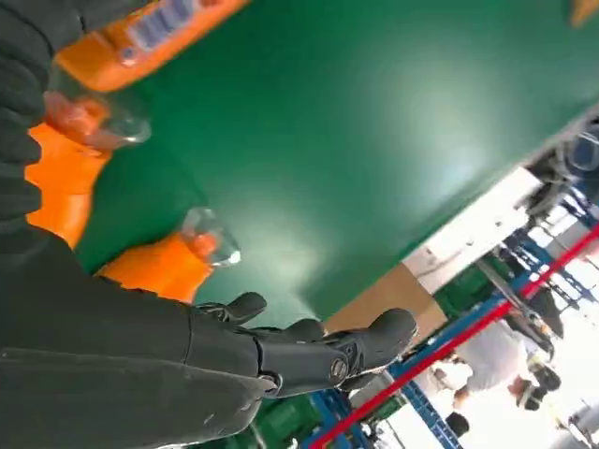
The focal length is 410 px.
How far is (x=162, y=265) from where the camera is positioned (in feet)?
1.053

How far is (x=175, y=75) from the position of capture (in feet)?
0.809

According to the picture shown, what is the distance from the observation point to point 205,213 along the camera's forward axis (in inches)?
13.70

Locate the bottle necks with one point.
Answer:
[167, 261]

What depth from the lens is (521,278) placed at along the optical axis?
2.475 metres

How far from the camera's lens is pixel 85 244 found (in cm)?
30.8

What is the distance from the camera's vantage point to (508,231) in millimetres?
1283
